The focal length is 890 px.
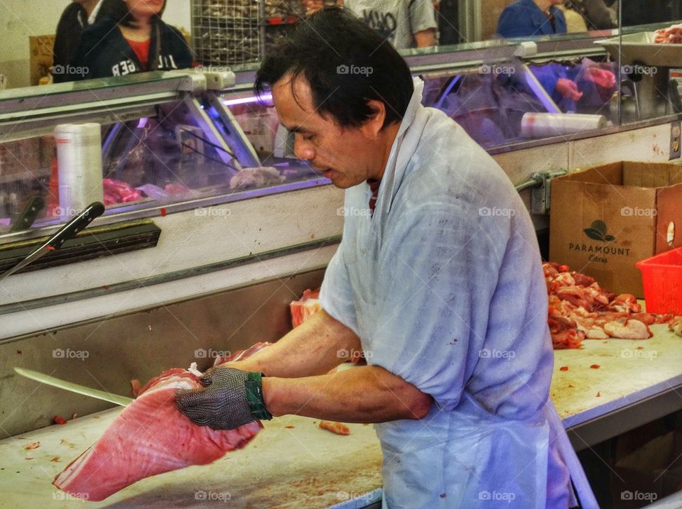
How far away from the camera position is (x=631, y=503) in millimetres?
3547

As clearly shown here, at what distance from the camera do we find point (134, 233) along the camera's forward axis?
2588 mm

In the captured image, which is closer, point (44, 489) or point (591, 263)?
point (44, 489)

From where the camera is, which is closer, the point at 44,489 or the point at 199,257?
the point at 44,489

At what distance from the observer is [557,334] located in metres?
3.11

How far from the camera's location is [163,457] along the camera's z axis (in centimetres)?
210

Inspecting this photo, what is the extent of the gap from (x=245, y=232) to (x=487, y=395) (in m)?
1.23

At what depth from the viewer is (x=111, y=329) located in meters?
2.57

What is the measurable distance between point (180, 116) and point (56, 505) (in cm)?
148

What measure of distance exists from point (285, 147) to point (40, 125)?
0.88 m

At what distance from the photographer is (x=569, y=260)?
3.61 metres

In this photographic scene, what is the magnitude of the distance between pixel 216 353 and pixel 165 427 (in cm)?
73

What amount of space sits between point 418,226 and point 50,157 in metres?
1.37

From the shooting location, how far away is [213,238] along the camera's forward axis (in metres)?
2.82

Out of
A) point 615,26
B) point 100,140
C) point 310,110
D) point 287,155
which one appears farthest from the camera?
point 615,26

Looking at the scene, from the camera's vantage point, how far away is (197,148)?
120 inches

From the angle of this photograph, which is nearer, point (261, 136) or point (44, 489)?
point (44, 489)

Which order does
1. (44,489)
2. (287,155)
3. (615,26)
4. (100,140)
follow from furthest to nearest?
1. (615,26)
2. (287,155)
3. (100,140)
4. (44,489)

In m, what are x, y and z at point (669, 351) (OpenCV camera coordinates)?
(1.11, 0.33, 3.00)

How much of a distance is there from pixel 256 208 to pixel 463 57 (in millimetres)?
1422

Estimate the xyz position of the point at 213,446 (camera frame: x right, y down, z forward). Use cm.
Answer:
(-31, 46, 214)

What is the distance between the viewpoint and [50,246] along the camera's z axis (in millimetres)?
2268

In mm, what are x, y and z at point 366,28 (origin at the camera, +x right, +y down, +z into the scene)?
(52, -468, 1845)
